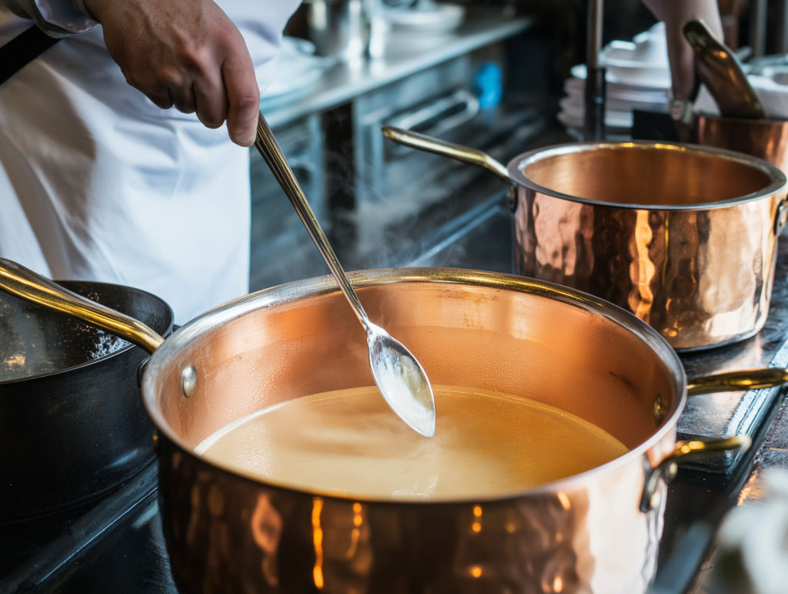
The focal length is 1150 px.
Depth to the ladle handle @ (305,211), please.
68.4 cm.
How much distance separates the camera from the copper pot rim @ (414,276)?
67.8 cm.
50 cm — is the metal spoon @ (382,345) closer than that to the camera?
No.
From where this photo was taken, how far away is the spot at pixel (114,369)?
62.0 cm.
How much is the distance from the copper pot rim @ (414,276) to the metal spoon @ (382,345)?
4.6 cm.
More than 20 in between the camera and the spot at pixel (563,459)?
Yes.
